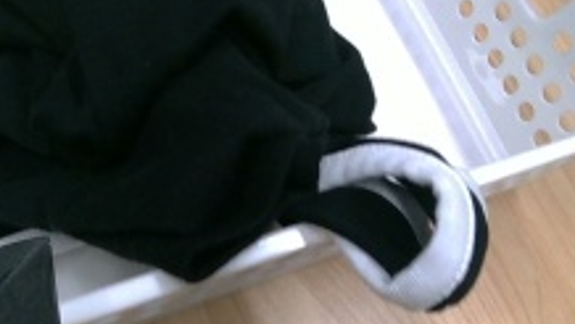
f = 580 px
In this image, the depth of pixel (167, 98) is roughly 154 millimeters.
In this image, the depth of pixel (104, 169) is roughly 152 millimeters.
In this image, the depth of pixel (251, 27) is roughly 172 millimeters.
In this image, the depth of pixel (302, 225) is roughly 136 millimeters.
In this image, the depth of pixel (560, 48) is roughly 257 millimeters.
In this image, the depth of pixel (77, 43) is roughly 160 millimeters.
